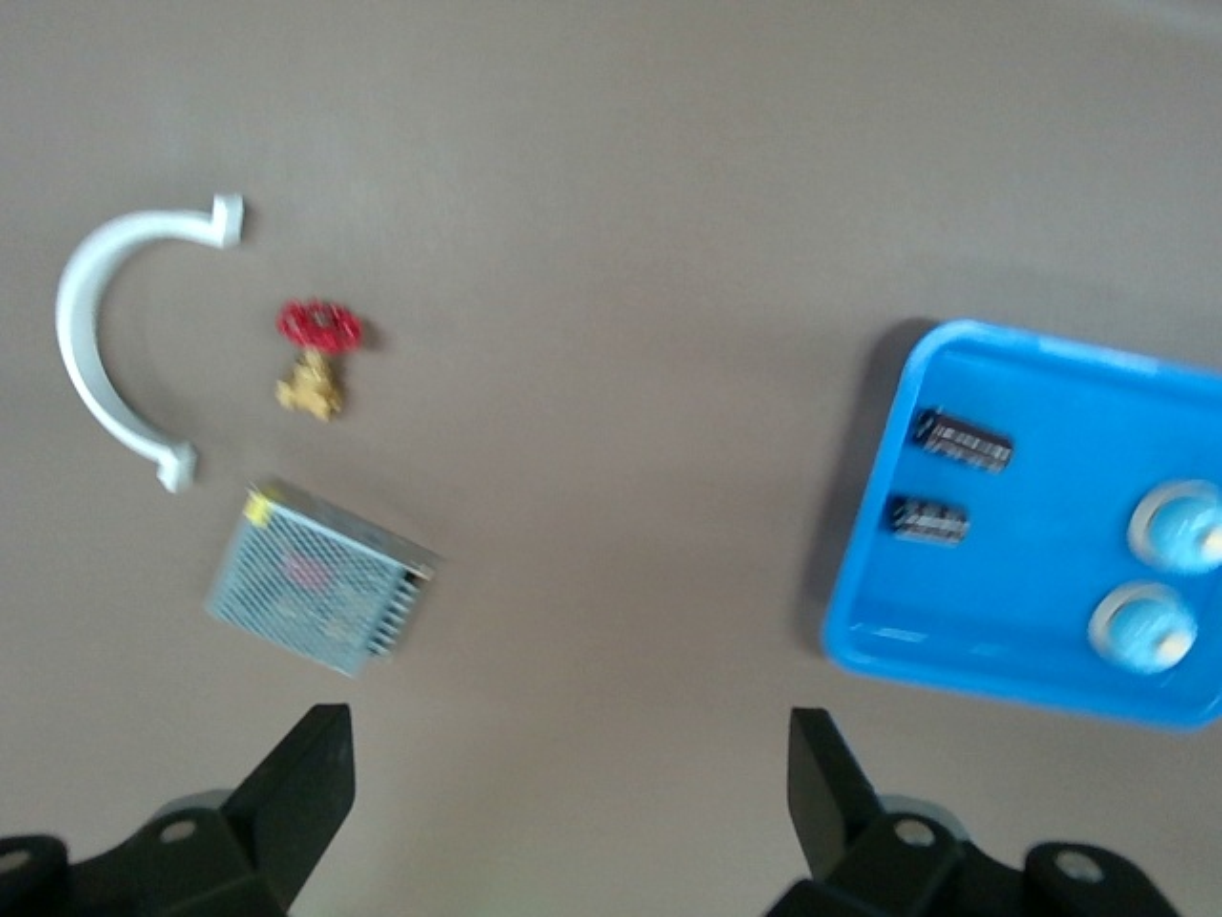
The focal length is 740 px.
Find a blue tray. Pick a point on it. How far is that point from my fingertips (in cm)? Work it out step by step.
Where the fingertips would meet: pixel (570, 746), depth ≈ 16.4 cm
Blue tray: pixel (982, 616), depth ≈ 57.5 cm
Ahead = object depth − fingertip depth = 57.5 − 16.4 = 41.1 cm
Right of the fingertips ≈ 29.6 cm
Down from the fingertips ≈ 5.4 cm
Straight-line distance = √(ahead² + right² + down²) = √(41.1² + 29.6² + 5.4²) = 50.9 cm
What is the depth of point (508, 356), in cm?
51.3
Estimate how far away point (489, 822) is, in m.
0.615
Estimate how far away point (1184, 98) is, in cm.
48.0
